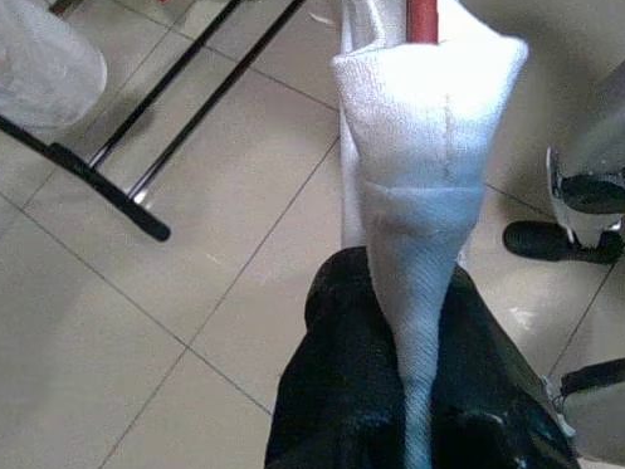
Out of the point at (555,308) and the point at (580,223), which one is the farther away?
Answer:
the point at (555,308)
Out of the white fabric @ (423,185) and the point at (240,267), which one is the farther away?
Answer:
the point at (240,267)
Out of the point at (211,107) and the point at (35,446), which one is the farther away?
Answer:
the point at (211,107)
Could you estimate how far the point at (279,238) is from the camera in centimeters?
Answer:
97 cm
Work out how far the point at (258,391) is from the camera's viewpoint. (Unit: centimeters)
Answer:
88 cm
